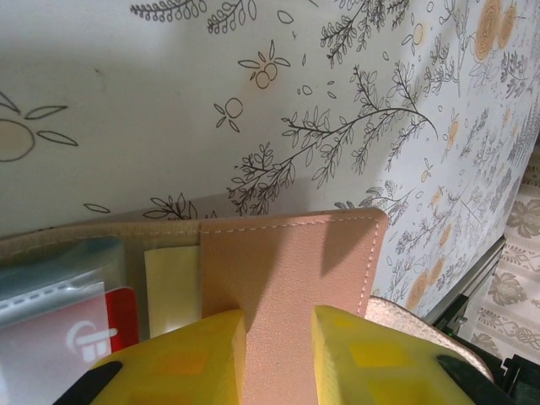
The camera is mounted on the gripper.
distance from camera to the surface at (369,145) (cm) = 14.9
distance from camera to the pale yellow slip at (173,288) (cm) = 8.3
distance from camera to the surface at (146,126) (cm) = 7.6
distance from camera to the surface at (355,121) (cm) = 13.6
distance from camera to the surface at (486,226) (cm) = 41.0
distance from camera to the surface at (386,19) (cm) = 12.9
